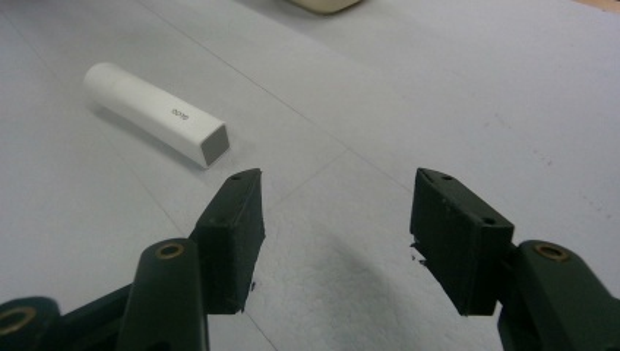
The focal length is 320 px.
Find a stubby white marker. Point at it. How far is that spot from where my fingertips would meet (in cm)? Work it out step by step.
Where the fingertips would meet: at (334, 193), depth ≈ 11.2 cm
Stubby white marker: at (174, 120), depth ≈ 15.5 cm
Ahead = object depth - fingertip depth = 15.5 - 11.2 = 4.3 cm
Right of the fingertips ≈ -7.5 cm
Down from the fingertips ≈ -3.3 cm
Total distance = √(ahead² + right² + down²) = √(4.3² + (-7.5)² + (-3.3)²) = 9.3 cm
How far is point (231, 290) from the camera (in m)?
0.071
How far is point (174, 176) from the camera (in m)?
0.159
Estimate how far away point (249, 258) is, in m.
0.080
